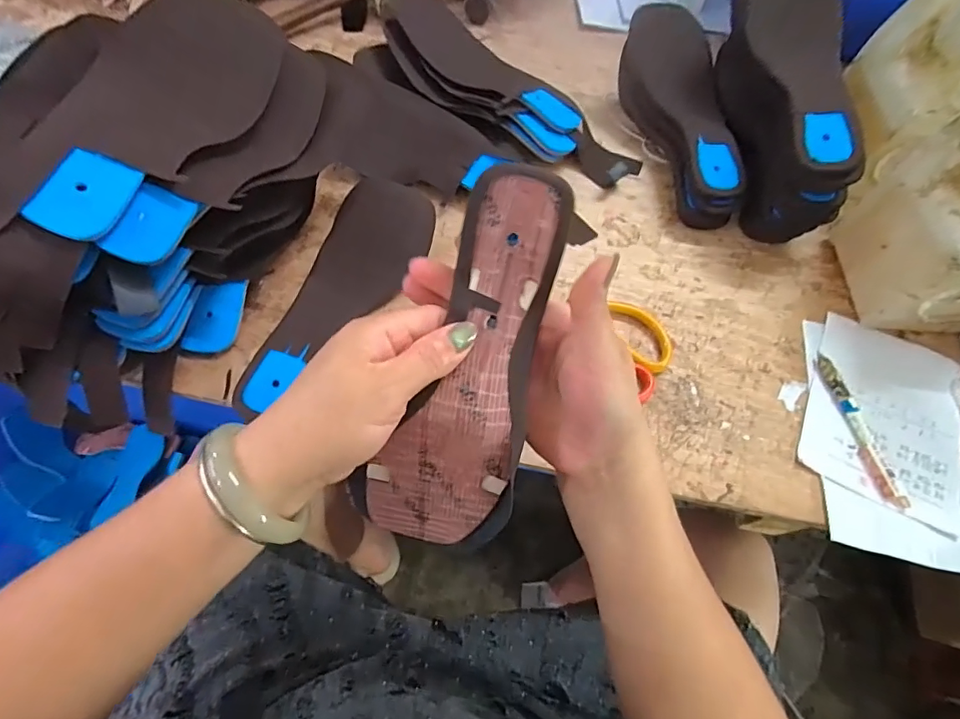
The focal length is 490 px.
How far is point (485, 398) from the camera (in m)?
0.262
